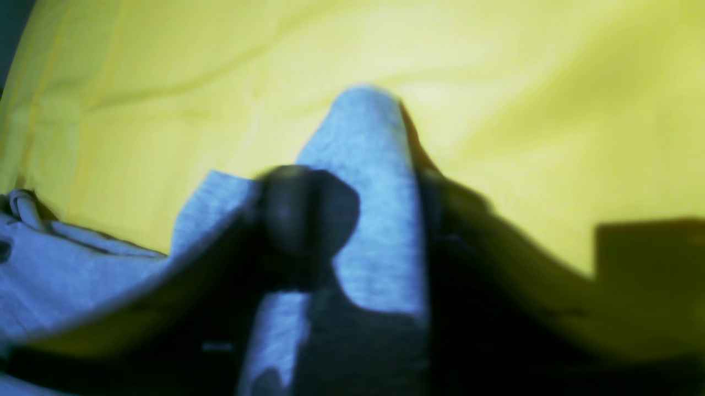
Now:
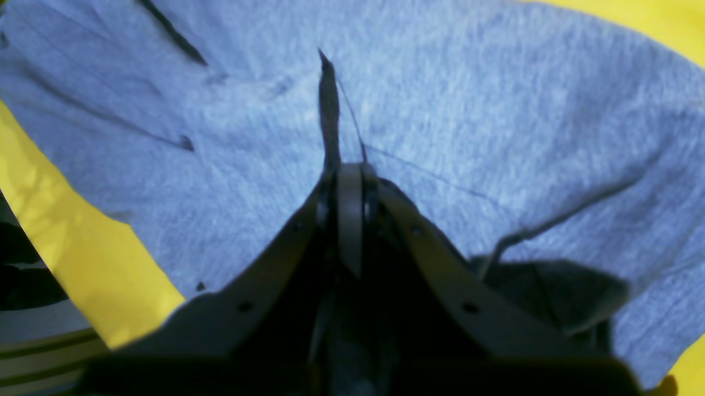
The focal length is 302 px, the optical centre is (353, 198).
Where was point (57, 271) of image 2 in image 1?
out of view
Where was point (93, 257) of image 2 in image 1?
out of view
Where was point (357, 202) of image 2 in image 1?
moved
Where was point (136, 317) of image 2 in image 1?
out of view
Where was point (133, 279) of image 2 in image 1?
out of view
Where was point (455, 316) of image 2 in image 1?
on the gripper
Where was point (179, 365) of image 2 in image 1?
on the gripper
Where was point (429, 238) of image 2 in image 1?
on the gripper
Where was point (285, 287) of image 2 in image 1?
on the gripper
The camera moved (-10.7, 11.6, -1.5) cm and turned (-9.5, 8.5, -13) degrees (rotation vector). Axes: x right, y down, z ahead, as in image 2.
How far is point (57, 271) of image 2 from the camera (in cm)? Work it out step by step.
Match in image 1: out of view, so can't triangulate
Estimated depth ≈ 23.3 cm
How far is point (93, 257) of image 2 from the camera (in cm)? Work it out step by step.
Match in image 1: out of view, so can't triangulate
Estimated depth ≈ 22.2 cm
